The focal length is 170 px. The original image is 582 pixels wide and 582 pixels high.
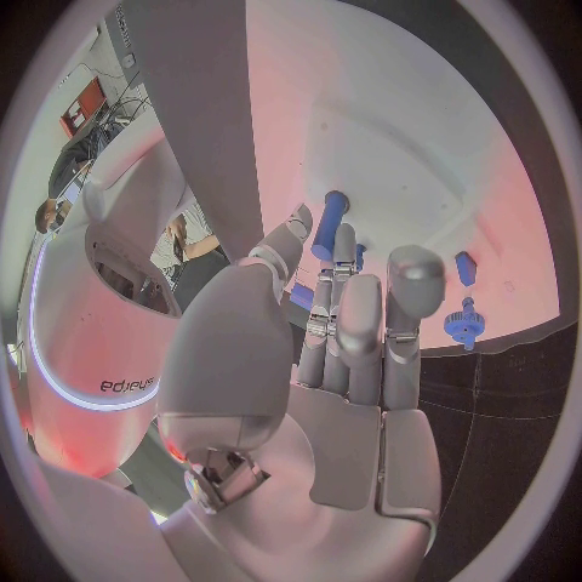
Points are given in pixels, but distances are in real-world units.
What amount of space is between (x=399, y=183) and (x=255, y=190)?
0.440 feet

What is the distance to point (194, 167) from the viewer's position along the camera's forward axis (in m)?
0.162

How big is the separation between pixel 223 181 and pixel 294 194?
8.9 cm

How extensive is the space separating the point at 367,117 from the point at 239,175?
127 millimetres

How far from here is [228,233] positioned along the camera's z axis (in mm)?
277

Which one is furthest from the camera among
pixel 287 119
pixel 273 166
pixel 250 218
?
pixel 250 218

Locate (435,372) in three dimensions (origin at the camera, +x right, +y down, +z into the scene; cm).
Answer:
(73.3, 33.7, 62.9)

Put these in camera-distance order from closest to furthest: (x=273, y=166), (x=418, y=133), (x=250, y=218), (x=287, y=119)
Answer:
(x=418, y=133)
(x=287, y=119)
(x=273, y=166)
(x=250, y=218)

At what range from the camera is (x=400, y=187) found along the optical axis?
0.296 ft

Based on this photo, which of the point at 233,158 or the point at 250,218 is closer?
the point at 233,158

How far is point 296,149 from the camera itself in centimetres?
10.4

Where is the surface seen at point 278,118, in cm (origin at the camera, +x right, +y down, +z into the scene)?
(-1.0, -9.3, 8.8)

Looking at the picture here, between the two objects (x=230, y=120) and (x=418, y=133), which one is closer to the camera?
(x=418, y=133)

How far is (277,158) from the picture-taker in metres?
0.116

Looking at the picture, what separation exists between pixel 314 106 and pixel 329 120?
11 mm

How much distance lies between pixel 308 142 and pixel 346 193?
0.042 metres

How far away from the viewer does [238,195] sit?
177 mm

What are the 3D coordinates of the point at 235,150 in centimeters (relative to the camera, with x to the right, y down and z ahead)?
(-5.2, -10.1, 12.3)

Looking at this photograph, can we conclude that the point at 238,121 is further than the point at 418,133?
Yes

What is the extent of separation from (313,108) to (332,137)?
0.76 inches

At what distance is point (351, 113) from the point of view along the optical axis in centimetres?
7.0

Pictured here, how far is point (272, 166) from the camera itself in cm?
12.5

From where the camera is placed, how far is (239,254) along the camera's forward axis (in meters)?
0.336
